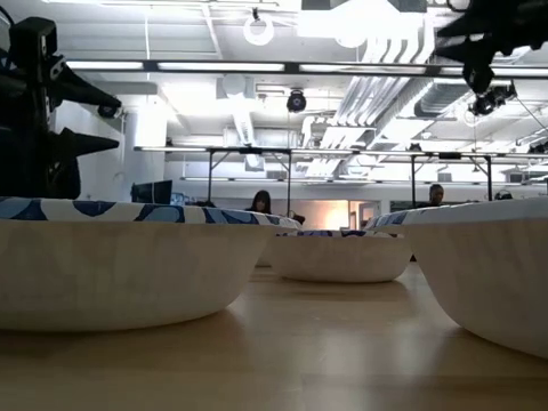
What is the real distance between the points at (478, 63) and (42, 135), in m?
0.588
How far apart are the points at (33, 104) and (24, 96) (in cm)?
1.1
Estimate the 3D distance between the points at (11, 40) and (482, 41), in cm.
60.1
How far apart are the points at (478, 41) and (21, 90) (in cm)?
60.9
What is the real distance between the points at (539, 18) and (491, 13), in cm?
7.4
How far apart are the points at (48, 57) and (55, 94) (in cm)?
4.0
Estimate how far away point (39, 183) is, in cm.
44.6
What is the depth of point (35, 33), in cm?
35.3
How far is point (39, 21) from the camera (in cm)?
37.8
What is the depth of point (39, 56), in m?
0.362
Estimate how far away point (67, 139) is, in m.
0.444
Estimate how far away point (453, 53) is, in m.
0.544
